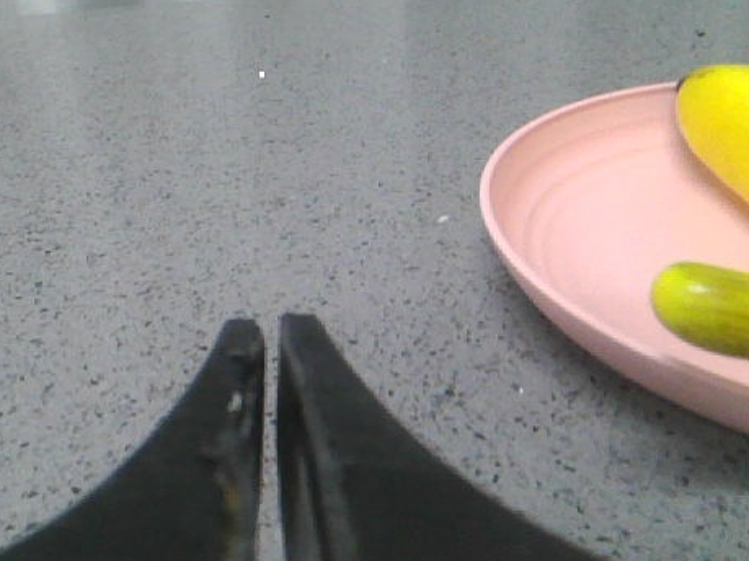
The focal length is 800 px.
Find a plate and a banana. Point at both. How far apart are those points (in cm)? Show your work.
Plate: at (596, 193), depth ~ 29.5 cm
Banana: at (726, 310), depth ~ 15.5 cm
Offset across the image ~ 3.9 cm
Depth offset = 29.5 - 15.5 = 14.0 cm
Total distance = sqrt(offset across the image**2 + depth offset**2) = sqrt(3.9**2 + 14.0**2) = 14.5 cm
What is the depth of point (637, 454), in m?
0.196
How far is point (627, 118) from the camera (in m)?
0.319
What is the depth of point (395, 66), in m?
0.478
